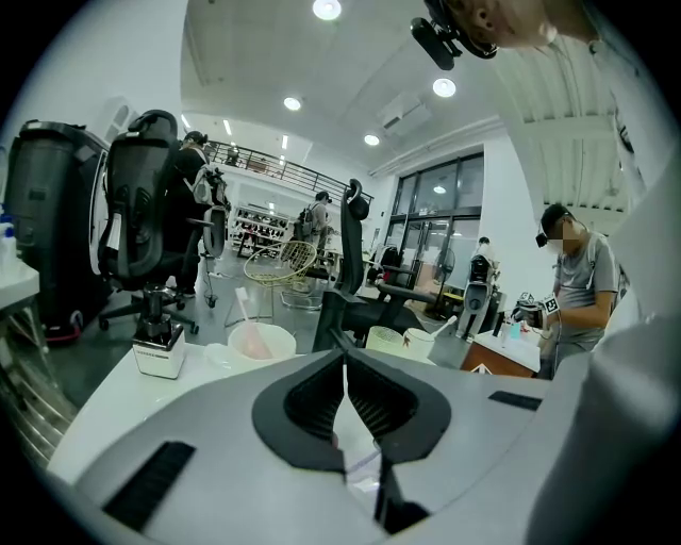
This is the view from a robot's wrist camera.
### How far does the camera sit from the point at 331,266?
about 1.98 m

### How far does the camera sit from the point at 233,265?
about 2.77 m

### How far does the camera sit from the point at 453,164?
about 3.70 m

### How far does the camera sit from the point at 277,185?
about 4.63 m

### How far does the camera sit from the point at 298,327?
about 1.34 m

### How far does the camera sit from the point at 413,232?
about 4.77 m

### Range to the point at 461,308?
about 2.66 m

